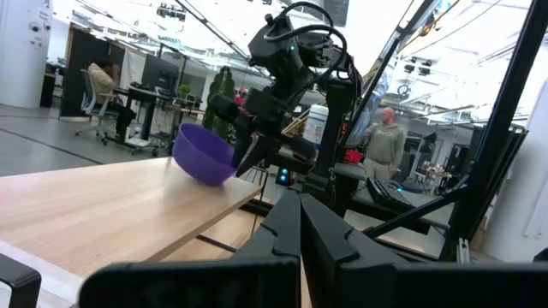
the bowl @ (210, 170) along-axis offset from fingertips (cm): 30.5
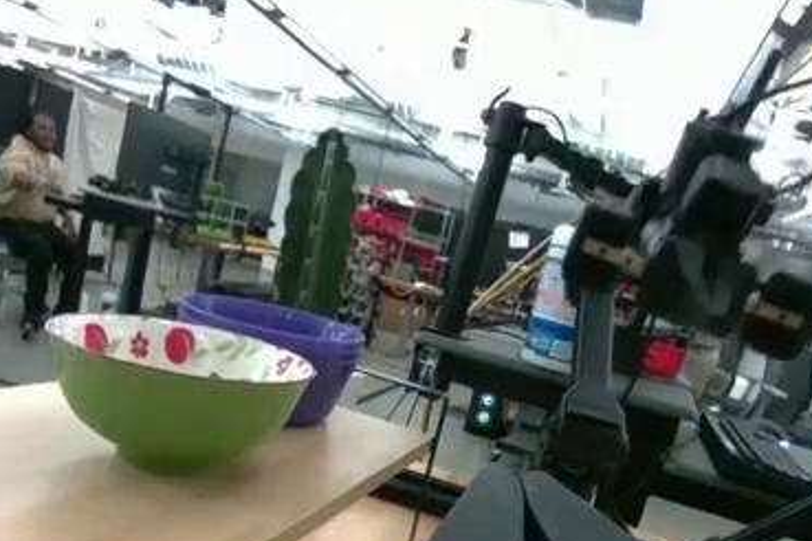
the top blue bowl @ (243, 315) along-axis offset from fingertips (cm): 37.1
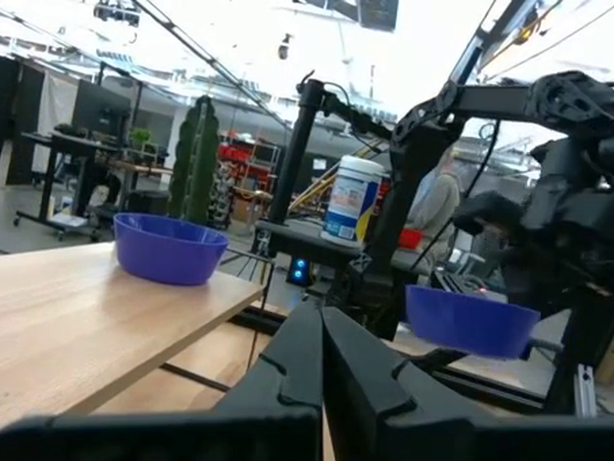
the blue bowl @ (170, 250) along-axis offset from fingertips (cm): 30.9
